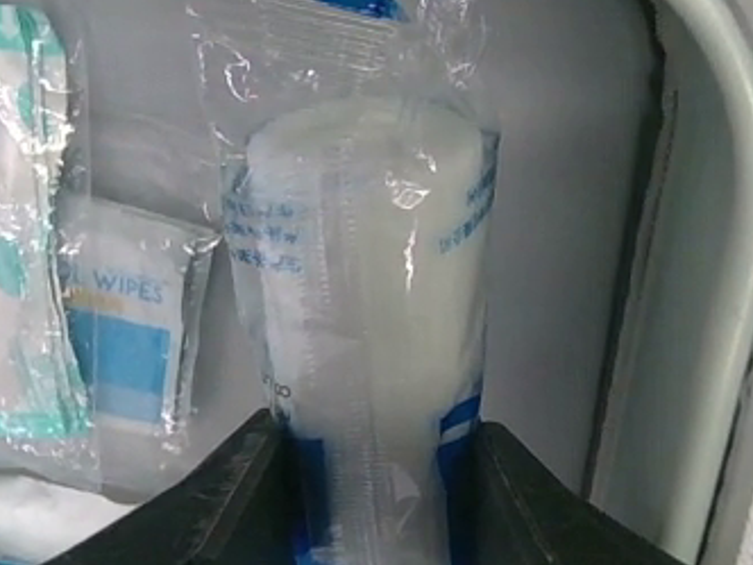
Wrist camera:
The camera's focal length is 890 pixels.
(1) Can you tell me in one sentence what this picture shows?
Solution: A white roll in clear plastic packaging with blue printing sits between black gripper fingers above a grey surface, with other small wrapped packets to the left.
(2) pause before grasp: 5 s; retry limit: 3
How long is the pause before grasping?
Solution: 5 s
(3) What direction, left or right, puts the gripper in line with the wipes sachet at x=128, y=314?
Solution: left
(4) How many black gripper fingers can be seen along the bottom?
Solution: Two
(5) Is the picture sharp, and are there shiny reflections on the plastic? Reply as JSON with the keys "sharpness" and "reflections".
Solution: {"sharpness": "slightly soft", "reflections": true}
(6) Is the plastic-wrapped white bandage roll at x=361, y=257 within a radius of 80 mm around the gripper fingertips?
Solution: yes
